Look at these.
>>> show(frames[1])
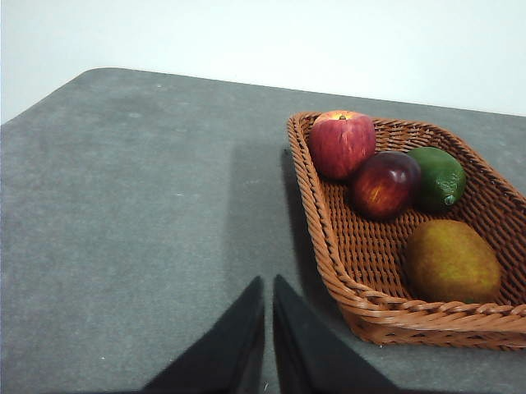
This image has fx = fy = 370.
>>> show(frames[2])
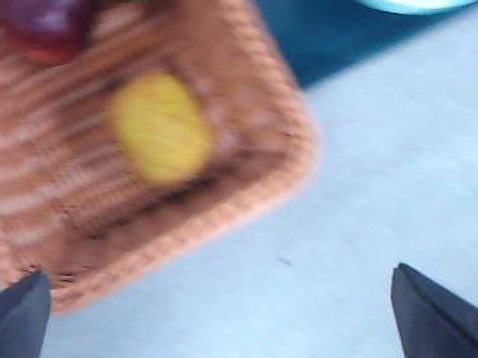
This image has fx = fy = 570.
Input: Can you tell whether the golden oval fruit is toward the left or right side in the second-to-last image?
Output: right
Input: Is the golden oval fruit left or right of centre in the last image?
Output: left
